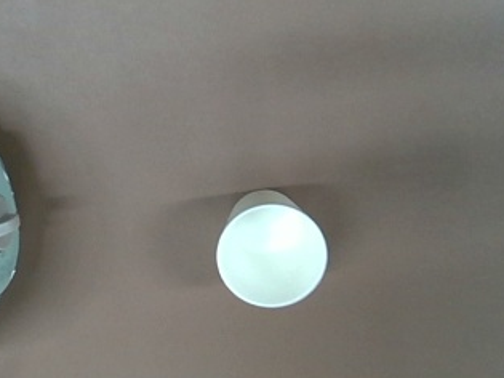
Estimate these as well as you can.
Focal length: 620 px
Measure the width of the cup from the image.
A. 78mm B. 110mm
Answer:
A. 78mm
